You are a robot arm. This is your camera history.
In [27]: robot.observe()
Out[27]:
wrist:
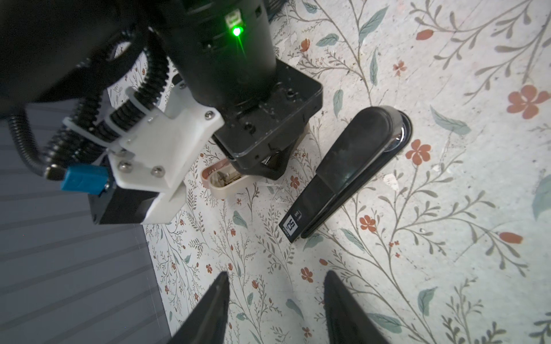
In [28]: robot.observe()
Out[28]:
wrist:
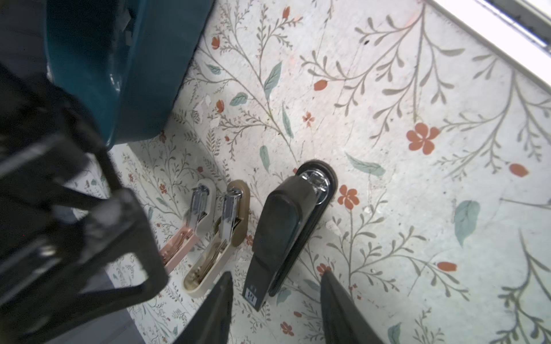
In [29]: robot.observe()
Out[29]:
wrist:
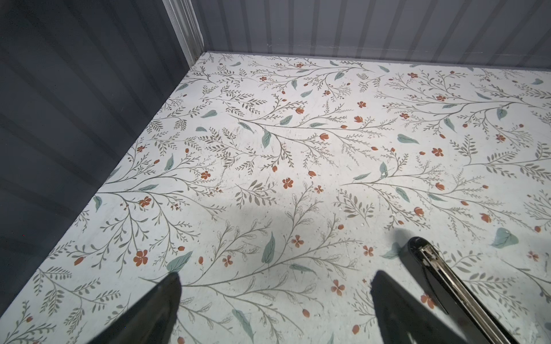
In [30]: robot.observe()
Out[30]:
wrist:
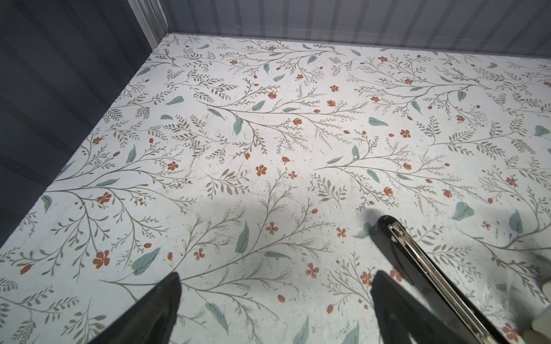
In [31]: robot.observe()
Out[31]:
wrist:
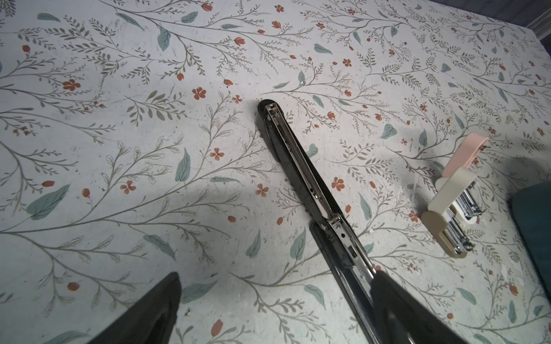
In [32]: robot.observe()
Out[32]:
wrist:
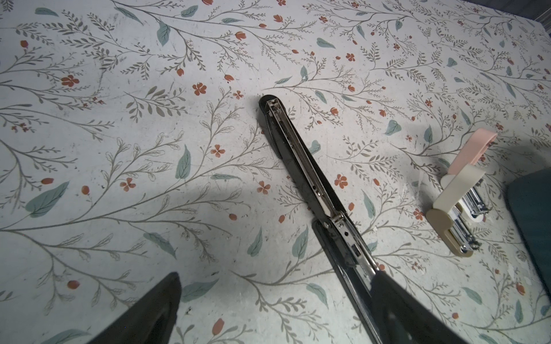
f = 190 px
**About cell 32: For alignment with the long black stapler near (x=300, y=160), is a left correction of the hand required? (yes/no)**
no

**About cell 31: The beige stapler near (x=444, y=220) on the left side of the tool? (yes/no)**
no

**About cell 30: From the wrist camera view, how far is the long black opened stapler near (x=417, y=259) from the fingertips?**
roughly 0.176 m

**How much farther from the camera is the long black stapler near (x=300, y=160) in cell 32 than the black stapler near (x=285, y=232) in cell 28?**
0.076 m

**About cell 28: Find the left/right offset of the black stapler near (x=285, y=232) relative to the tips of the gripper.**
right by 0.008 m

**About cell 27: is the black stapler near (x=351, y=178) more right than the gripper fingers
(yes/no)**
yes

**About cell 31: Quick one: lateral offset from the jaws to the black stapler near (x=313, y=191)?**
right by 0.040 m

